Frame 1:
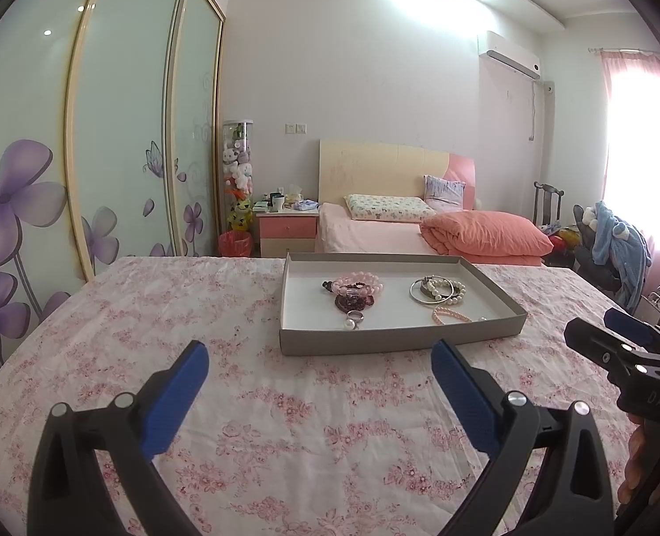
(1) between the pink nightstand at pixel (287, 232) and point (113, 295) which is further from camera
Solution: the pink nightstand at pixel (287, 232)
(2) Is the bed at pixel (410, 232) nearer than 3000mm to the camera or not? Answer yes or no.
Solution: yes
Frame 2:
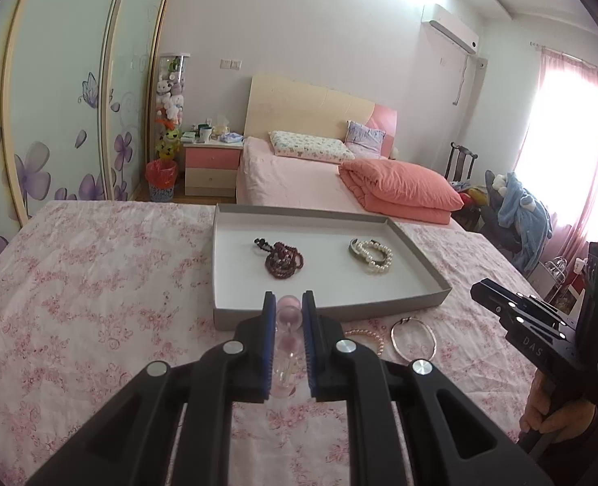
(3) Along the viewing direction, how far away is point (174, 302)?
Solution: roughly 241mm
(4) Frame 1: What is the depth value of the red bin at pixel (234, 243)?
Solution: roughly 1869mm
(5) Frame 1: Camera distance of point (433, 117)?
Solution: roughly 2042mm
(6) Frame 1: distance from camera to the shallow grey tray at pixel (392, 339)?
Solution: roughly 270mm
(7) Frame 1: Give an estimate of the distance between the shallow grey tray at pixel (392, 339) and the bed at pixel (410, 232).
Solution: roughly 1526mm
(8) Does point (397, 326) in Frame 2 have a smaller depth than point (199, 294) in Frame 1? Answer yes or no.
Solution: yes
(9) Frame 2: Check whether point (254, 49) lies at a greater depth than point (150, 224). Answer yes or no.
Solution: yes
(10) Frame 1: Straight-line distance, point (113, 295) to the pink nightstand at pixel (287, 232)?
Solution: roughly 1694mm
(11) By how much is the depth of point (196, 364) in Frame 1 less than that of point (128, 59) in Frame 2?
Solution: 883mm
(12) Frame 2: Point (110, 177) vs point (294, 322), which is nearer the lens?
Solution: point (294, 322)
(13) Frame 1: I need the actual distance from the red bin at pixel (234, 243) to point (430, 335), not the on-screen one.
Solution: roughly 1799mm
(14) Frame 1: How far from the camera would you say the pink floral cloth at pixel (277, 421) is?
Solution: roughly 195mm
